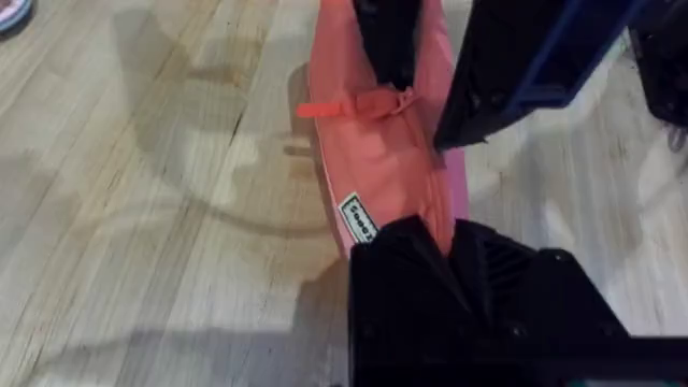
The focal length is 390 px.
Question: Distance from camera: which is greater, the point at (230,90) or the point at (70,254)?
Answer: The point at (230,90)

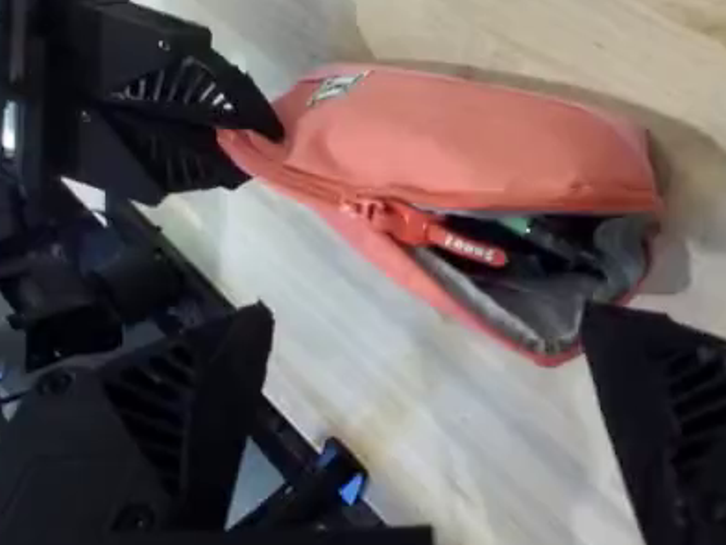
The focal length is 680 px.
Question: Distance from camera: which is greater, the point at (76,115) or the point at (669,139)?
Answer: The point at (76,115)

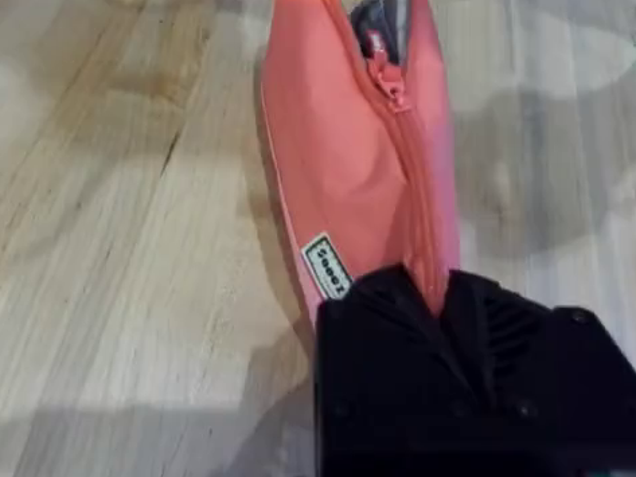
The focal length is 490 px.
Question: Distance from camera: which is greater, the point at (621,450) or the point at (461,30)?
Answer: The point at (461,30)

